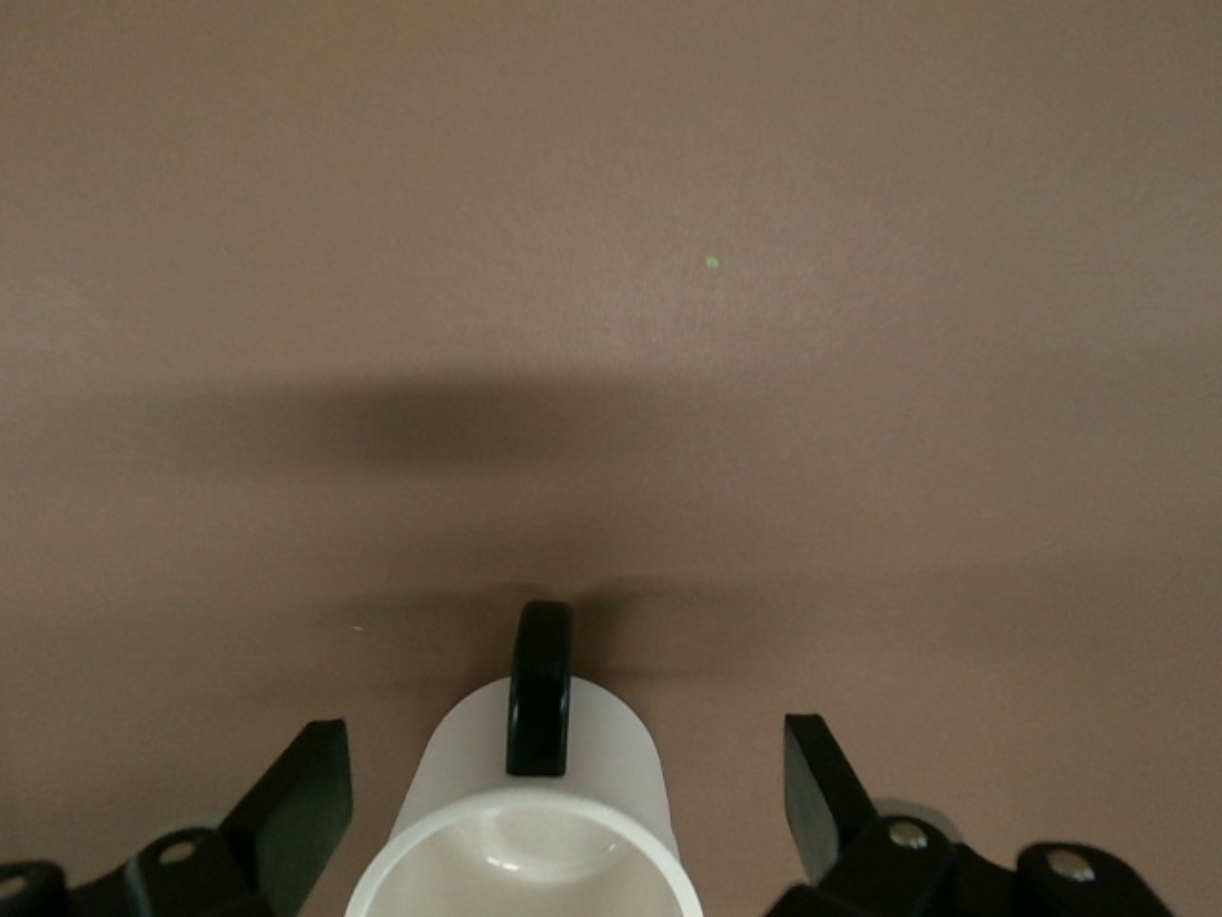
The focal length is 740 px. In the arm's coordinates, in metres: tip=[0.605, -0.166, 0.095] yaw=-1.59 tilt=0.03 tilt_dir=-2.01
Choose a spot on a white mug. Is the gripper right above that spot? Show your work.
White mug: pixel (485, 841)
Going straight down, the gripper lands at: (572, 632)
Offset right in the picture ≈ -0.033 m
Offset up in the picture ≈ -0.093 m
Picture right, in the arm's axes = (cos(yaw), sin(yaw)) = (cos(-1.59), sin(-1.59)) = (-0.019, -1.000)
Picture up, in the arm's axes = (-sin(yaw), cos(yaw)) = (1.000, -0.019)
Move = offset right × picture right + offset up × picture up = -0.033 × (-0.019, -1.000) + (-0.093) × (1.000, -0.019) = (-0.092, 0.035) m
New position = tip + move = (0.605, -0.166) + (-0.092, 0.035) = (0.513, -0.131) m
Length of the move = √((-0.092)² + 0.035²) = 0.098 m
Lined up (within 0.02 m)? 0.098 ≥ 0.02, so no
